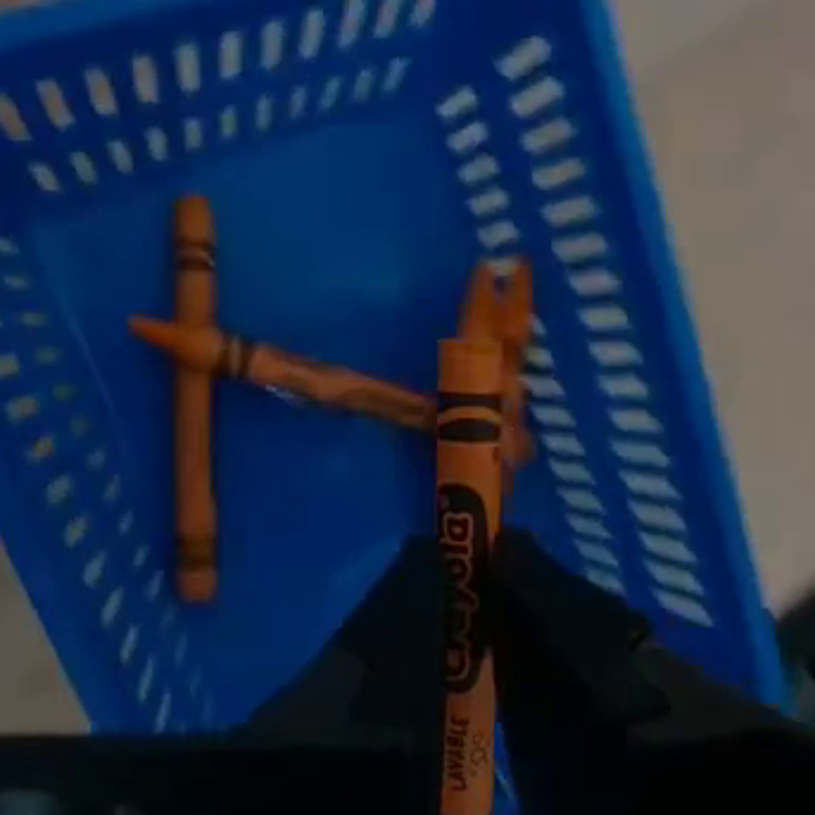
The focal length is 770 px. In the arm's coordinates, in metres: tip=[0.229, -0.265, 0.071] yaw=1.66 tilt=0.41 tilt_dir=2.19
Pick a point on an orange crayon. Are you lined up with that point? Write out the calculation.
Orange crayon: at (471, 426)
Spot straight below the gripper: (336, 474)
Offset right in the image ≈ -0.004 m
Offset up in the image ≈ 0.021 m
Image right, in the arm's axes = (cos(yaw), sin(yaw)) = (cos(1.66), sin(1.66)) = (-0.089, 0.996)
Image up, in the arm's axes = (-sin(yaw), cos(yaw)) = (-0.996, -0.089)
Move = offset right * image right + offset up * image up = -0.004 * (-0.089, 0.996) + 0.021 * (-0.996, -0.089) = (-0.021, -0.006) m
New position = tip + move = (0.229, -0.265) + (-0.021, -0.006) = (0.208, -0.271) m
Distance to move = sqrt((-0.021)^2 + (-0.006)^2) = 0.022 m
Lined up (within 0.02 m)? 0.022 >= 0.02, so no
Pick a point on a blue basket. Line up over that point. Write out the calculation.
Blue basket: at (402, 131)
Spot straight below the gripper: (336, 474)
Offset right in the image ≈ 0.016 m
Offset up in the image ≈ 0.077 m
Image right, in the arm's axes = (cos(yaw), sin(yaw)) = (cos(1.66), sin(1.66)) = (-0.089, 0.996)
Image up, in the arm's axes = (-sin(yaw), cos(yaw)) = (-0.996, -0.089)
Move = offset right * image right + offset up * image up = 0.016 * (-0.089, 0.996) + 0.077 * (-0.996, -0.089) = (-0.078, 0.009) m
New position = tip + move = (0.229, -0.265) + (-0.078, 0.009) = (0.151, -0.256) m
Distance to move = sqrt((-0.078)^2 + 0.009^2) = 0.079 m
Lined up before the move (within 0.02 m)? 0.079 >= 0.02, so no
